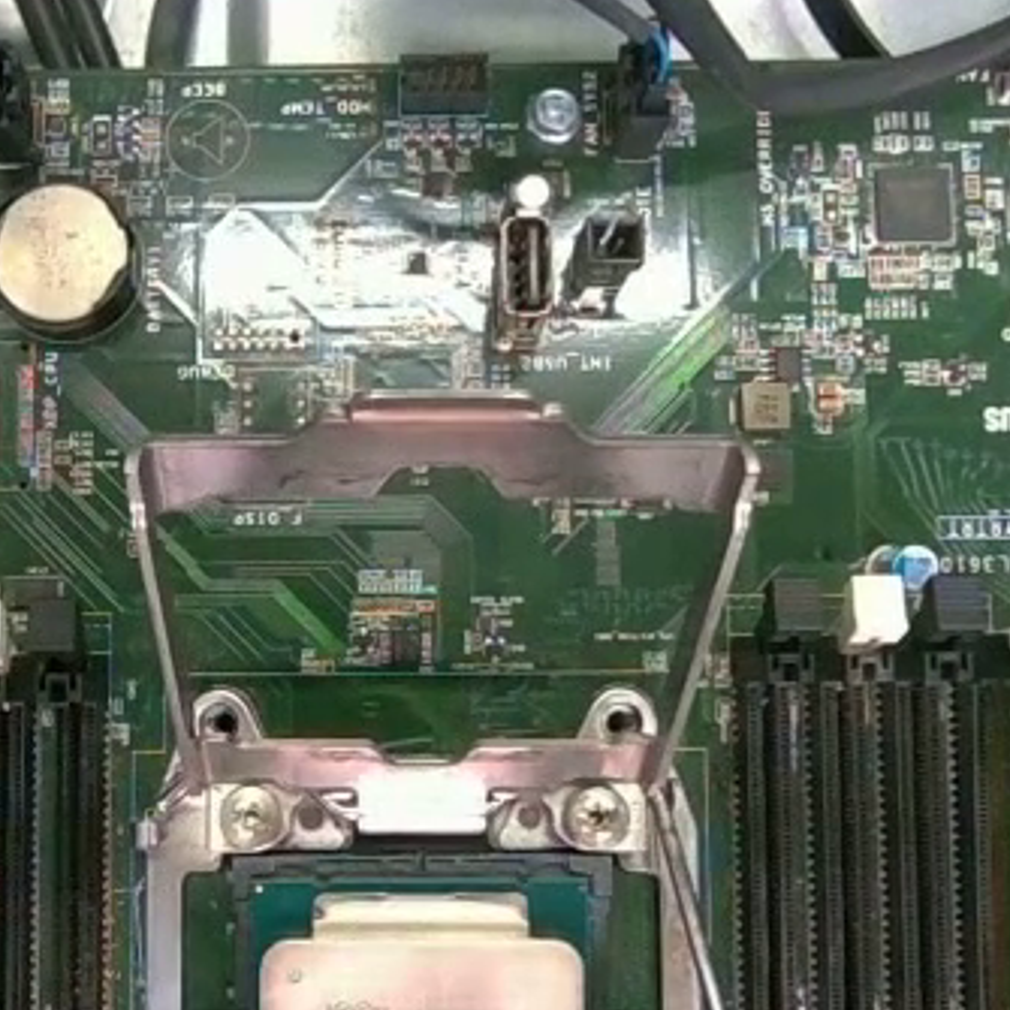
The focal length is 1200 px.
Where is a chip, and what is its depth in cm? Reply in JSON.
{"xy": [912, 191], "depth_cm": 17.2}
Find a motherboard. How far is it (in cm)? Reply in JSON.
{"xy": [993, 333], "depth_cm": 17.0}
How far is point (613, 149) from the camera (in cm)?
17.3
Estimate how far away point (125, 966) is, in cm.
16.4
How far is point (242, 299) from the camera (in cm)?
17.3
